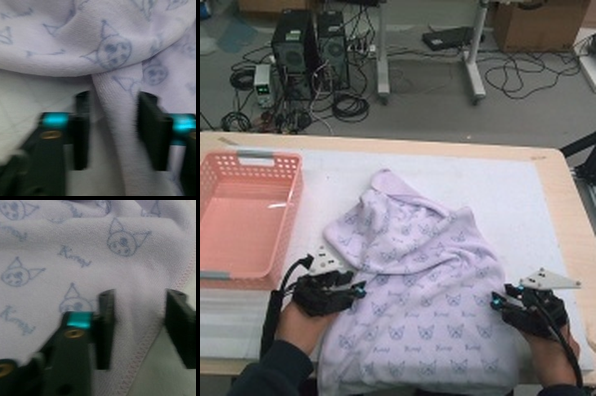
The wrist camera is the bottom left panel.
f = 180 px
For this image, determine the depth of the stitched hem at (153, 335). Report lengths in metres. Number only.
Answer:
0.091
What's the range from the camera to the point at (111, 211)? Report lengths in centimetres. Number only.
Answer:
16.4
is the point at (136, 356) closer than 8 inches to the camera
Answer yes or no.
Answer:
Yes
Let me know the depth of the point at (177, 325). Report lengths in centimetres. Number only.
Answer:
7.7
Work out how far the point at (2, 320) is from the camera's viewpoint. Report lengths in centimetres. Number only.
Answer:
11.8
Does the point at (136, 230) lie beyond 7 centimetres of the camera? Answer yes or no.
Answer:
Yes
